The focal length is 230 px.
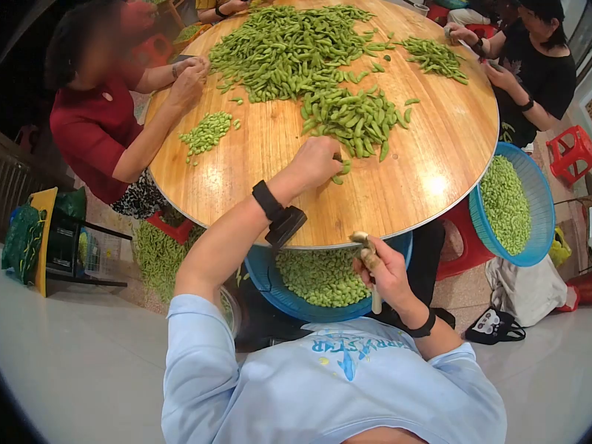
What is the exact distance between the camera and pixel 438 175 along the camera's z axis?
15.16 inches

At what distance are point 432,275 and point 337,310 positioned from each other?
0.906ft

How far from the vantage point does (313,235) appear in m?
0.399

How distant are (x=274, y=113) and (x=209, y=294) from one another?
0.407m

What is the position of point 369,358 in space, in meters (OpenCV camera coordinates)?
(0.093, 0.182, 0.250)

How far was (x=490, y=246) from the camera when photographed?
1.525 feet

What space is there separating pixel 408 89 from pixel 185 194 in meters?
0.592

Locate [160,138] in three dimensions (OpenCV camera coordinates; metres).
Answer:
(-0.369, -0.220, 0.505)

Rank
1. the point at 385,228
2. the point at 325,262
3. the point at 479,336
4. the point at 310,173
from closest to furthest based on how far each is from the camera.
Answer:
the point at 310,173 < the point at 385,228 < the point at 325,262 < the point at 479,336

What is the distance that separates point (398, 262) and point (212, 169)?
1.350 feet

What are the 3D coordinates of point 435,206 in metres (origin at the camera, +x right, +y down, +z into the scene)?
(0.263, -0.028, 0.373)

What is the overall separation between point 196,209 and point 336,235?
0.295 metres

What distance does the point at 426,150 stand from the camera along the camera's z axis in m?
0.400

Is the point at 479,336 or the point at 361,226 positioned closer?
the point at 361,226

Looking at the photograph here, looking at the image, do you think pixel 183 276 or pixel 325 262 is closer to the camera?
pixel 183 276

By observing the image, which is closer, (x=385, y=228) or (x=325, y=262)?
(x=385, y=228)

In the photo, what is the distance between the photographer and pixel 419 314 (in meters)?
0.302

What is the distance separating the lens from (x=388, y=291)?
11.75 inches

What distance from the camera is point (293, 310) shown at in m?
0.491

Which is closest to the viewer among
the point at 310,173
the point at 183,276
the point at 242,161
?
the point at 183,276

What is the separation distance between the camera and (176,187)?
0.479 m

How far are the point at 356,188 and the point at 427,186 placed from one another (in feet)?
0.474

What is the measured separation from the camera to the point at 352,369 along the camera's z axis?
0.233 m
